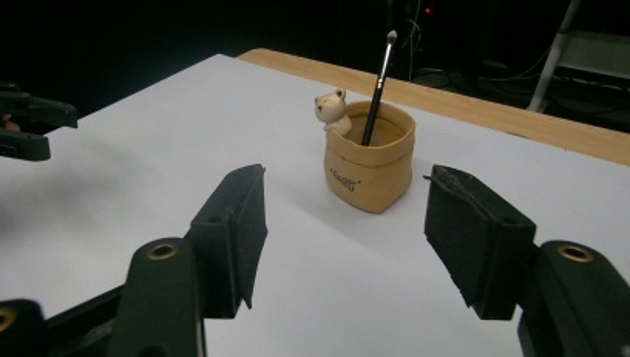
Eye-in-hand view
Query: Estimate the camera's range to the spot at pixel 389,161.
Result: The depth is 27.2 cm.
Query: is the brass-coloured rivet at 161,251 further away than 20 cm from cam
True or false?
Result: false
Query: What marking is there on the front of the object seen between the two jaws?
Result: It has a short line of dark lettering on its front.
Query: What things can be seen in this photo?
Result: A tan pot with a small bear figure on its rim, a brush, a white tabletop with a wooden edge, and dark gripper jaws.
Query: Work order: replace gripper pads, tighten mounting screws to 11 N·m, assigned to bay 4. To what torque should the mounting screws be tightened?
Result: 11 N·m
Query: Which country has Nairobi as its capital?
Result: Kenya
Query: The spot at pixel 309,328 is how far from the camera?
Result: About 24.2 cm from the camera.
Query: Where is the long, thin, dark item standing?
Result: Inside the tan pot
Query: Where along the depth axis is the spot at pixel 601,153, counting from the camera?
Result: I'd estimate 37.1 cm.
